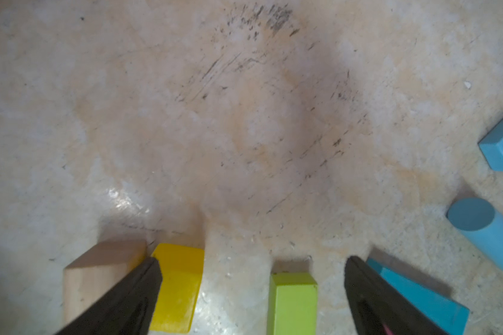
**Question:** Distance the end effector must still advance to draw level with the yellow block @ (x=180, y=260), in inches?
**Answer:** It's 0.6 in.

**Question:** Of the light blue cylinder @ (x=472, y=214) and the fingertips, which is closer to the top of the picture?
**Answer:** The light blue cylinder @ (x=472, y=214) is nearer the top of the picture than the fingertips.

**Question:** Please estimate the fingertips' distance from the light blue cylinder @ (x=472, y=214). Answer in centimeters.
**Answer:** The light blue cylinder @ (x=472, y=214) is 18.4 cm away.

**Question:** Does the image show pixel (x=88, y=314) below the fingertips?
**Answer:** Yes.

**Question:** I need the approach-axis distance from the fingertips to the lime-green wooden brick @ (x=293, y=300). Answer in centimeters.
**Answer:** The lime-green wooden brick @ (x=293, y=300): 1.5 cm.

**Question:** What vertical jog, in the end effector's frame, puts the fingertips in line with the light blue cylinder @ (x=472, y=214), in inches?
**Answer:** The TCP, moving up or down in the gripper's own frame to center on the light blue cylinder @ (x=472, y=214), needs to go 0.9 in down.

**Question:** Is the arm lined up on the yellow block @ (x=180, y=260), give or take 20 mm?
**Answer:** No.

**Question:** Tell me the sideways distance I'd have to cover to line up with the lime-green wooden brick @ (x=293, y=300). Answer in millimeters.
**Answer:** 27 mm right, approximately.

